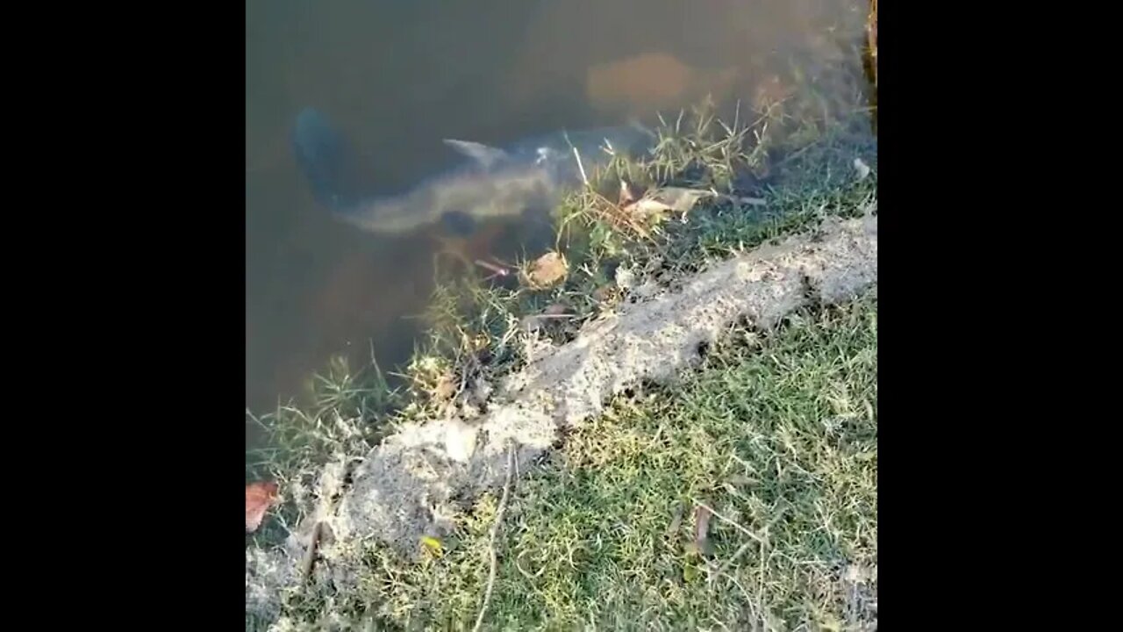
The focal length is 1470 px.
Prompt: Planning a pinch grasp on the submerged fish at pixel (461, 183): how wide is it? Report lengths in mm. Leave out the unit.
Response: 167

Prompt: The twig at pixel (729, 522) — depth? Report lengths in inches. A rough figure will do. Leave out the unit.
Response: 104

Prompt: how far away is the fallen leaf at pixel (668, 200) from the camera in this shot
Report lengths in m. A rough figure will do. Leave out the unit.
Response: 2.69

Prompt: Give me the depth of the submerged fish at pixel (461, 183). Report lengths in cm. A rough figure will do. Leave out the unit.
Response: 269

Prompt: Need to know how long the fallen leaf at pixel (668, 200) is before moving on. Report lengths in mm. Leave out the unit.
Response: 158

